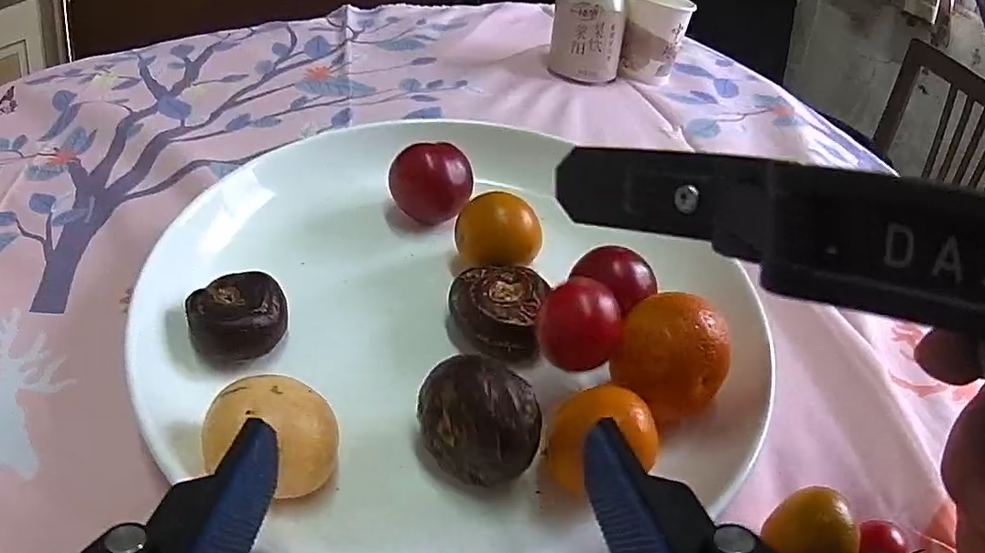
After a left-right mirror of this image, would the part of the white plate at (337,235) sit in the left or right half? Return JSON.
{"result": "right"}
Suppose the robot wants the white plate at (337,235) dead centre in its view. Should it rotate the camera right or left? Return JSON.
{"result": "left"}
If this picture were rotated 90 degrees counterclockwise, which of the paper cup or the dark purple fruit at (479,418) would be further left? Return JSON.
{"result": "the paper cup"}
With pixel rows counted downward from the top edge, which has the larger row number, the dark purple fruit at (479,418) or the paper cup? Return JSON.
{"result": "the dark purple fruit"}
In a horizontally flipped copy of this photo, which side would the paper cup be on compared with the dark purple fruit at (479,418), right or left? Return JSON.
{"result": "left"}
If the camera were focused on the paper cup, would switching to the red tomato at (580,324) mean focusing farther away? Return JSON.
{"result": "no"}
